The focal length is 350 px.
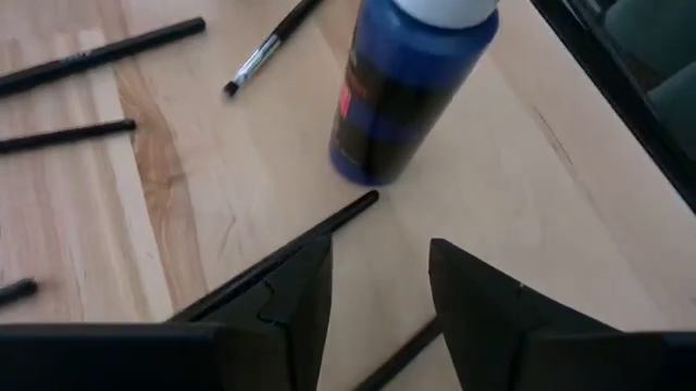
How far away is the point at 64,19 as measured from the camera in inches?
6.13

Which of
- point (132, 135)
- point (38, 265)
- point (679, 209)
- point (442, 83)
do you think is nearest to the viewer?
point (442, 83)

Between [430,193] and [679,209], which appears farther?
[679,209]

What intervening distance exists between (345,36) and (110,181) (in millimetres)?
126

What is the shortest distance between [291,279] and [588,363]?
54mm

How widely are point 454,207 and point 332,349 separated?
76 mm

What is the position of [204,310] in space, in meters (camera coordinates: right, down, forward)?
(-0.048, 0.037, 0.116)

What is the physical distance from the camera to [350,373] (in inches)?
4.69

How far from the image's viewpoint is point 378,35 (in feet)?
0.26

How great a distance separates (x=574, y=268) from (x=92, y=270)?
18.6 cm

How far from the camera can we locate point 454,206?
0.15m

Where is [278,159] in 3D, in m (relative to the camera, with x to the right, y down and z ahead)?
(-0.029, -0.016, 0.146)

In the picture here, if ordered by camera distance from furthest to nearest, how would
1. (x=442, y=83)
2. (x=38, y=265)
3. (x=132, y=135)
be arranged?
(x=132, y=135), (x=38, y=265), (x=442, y=83)

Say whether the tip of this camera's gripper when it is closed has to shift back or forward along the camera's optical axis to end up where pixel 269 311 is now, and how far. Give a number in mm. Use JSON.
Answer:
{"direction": "back", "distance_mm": 46}

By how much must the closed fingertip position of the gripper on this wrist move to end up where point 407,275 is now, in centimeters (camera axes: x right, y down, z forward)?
(1.2, 1.1, 2.6)

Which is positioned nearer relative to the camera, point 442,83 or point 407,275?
point 442,83

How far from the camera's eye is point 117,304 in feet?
0.38

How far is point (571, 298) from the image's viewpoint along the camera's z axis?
0.472ft

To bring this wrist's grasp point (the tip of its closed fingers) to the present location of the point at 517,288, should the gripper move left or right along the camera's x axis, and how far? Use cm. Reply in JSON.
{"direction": "right", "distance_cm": 2.4}

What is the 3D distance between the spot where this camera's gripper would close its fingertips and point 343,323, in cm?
3.2

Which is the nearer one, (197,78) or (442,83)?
(442,83)

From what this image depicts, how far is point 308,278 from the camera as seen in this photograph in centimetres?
7.7

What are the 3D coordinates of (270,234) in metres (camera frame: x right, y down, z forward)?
(-0.030, 0.013, 0.133)

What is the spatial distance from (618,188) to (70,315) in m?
0.23

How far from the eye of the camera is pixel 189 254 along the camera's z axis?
125 millimetres

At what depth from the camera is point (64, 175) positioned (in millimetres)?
129

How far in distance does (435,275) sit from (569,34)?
0.624 ft
